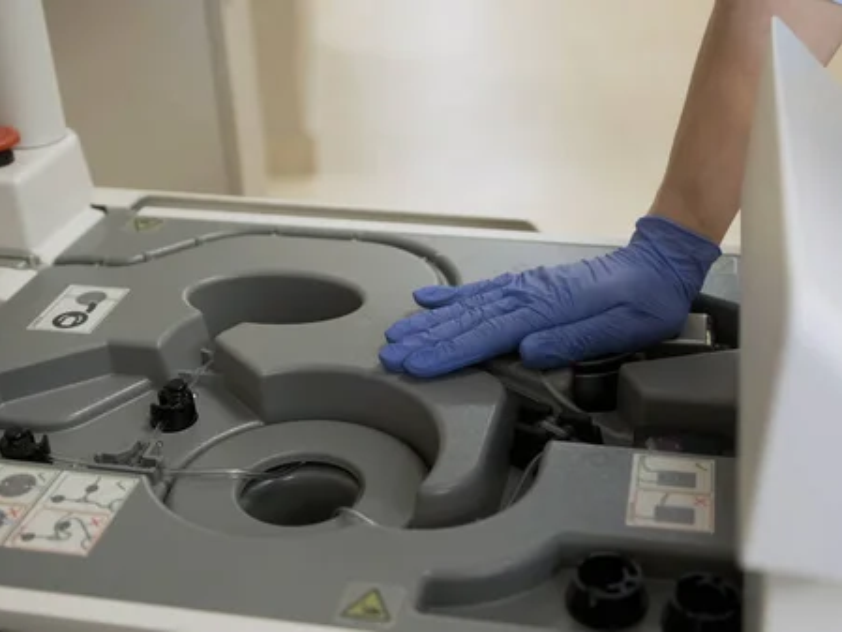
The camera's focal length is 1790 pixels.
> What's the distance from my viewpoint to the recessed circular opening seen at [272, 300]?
1.187 m
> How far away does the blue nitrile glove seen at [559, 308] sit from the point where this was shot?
1.110 m
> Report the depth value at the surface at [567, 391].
1.060 m
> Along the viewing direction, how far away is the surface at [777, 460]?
0.713 m
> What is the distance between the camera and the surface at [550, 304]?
1.108 m
